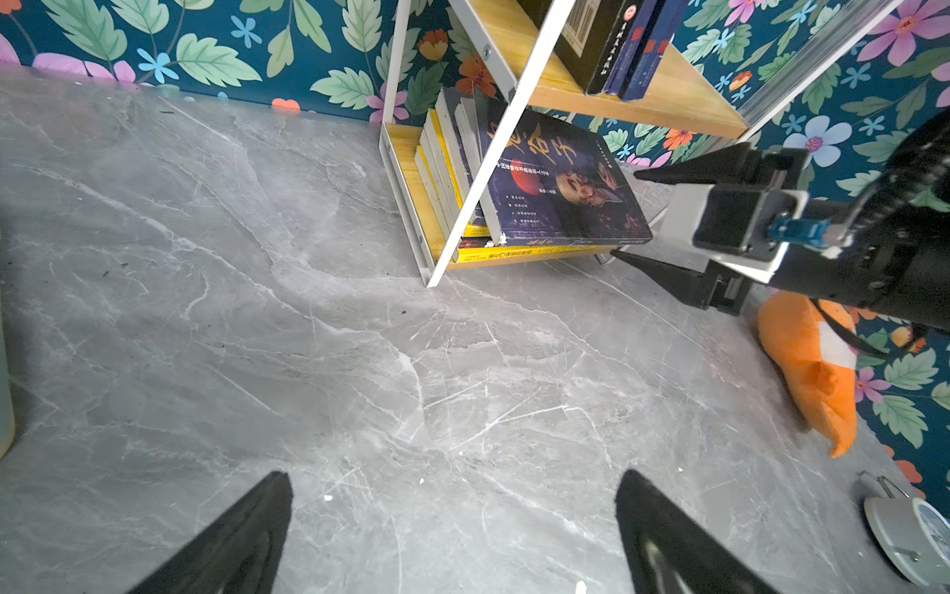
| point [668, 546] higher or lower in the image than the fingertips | lower |
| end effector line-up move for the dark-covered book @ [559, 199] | 11.0 cm right and 2.3 cm up |
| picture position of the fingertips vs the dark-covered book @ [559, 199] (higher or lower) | lower |
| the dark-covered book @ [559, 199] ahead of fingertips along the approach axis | 28.2 cm |
